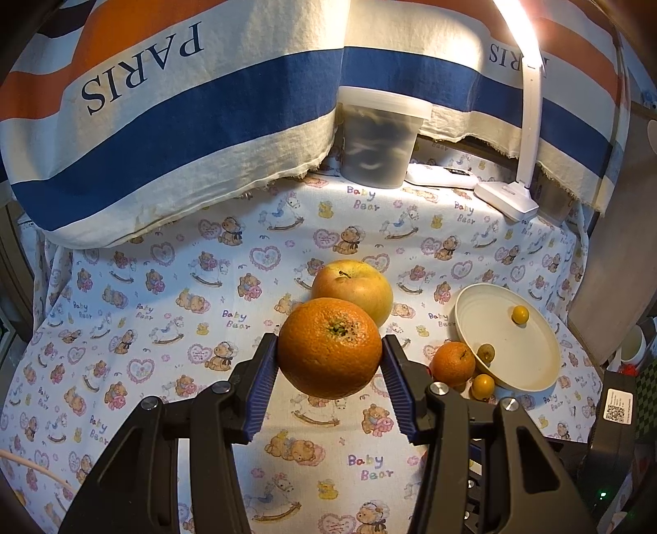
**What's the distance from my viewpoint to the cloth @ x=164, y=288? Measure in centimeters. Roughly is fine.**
28 cm

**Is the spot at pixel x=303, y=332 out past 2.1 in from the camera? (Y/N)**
Y

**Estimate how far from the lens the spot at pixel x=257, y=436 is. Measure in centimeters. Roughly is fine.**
18 cm

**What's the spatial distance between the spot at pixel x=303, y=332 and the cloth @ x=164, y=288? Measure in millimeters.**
268 mm

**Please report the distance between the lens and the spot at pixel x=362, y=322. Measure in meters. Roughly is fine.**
0.11 m

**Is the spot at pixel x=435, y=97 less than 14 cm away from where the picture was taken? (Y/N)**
N

